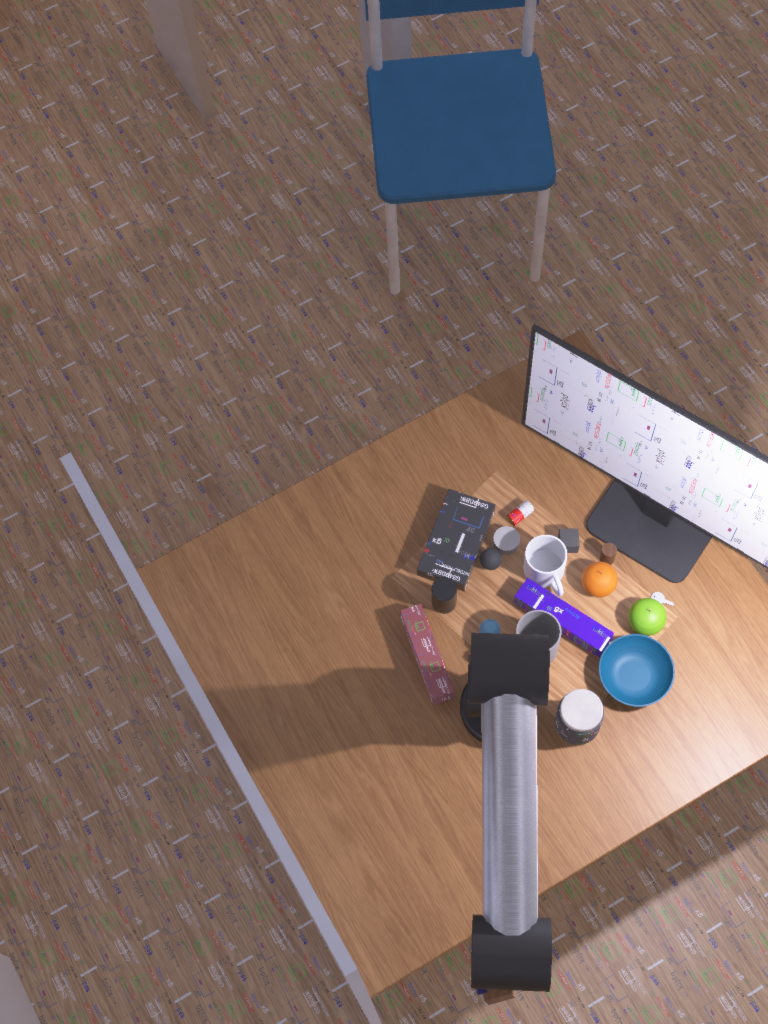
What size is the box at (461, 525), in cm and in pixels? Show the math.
True size ≈ 17.2 cm
Endpoints: (442, 576), (472, 497)
Size in pixels = √((472 − 442)² + (576 − 497)²) = 85 px
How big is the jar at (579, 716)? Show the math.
True size ≈ 8.1 cm
Endpoints: (557, 709), (600, 724)
Size in pixels = √((600 − 557)² + (724 − 709)²) = 46 px
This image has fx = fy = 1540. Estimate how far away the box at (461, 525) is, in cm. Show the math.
Distance = focal length × true size ÷ size in pixels = 1540 × 17.2 ÷ 85 = 311.6 cm
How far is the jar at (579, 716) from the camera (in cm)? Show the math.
Distance = focal length × true size ÷ size in pixels = 1540 × 8.1 ÷ 46 = 271.2 cm
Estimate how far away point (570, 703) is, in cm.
277.4
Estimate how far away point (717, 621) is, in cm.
292.9
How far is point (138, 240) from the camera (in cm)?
427.5
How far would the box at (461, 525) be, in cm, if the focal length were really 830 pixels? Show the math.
Distance = focal length × true size ÷ size in pixels = 830 × 17.2 ÷ 85 = 168.0 cm
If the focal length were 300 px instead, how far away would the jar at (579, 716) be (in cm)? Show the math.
Distance = focal length × true size ÷ size in pixels = 300 × 8.1 ÷ 46 = 52.8 cm
